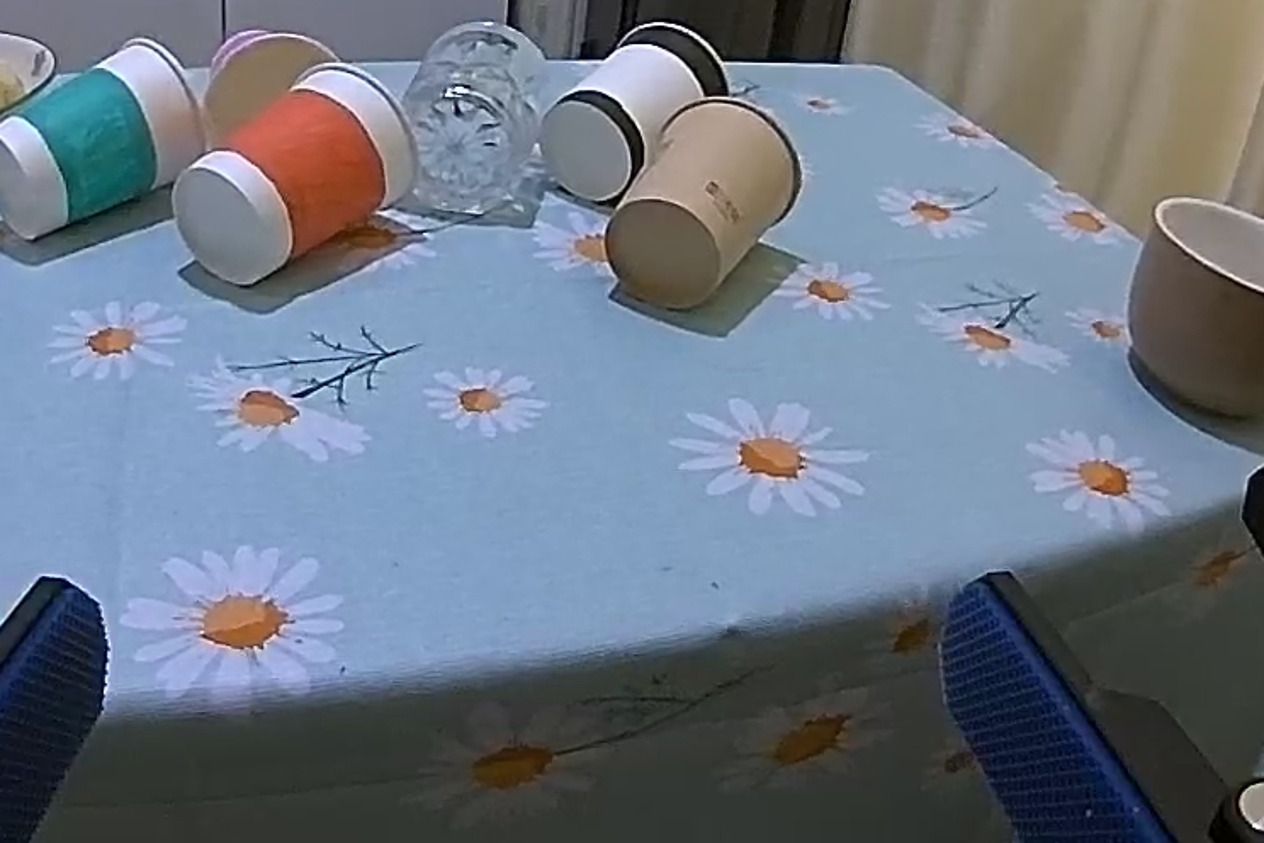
If the camera had to face the teal-banded cup at <114, 131> squarely, which way would it rotate, right or left?
left

Moving the teal-banded cup at <114, 131> only sideways to close the gap with the brown paper cup at <717, 184>, does it go right or left?
right

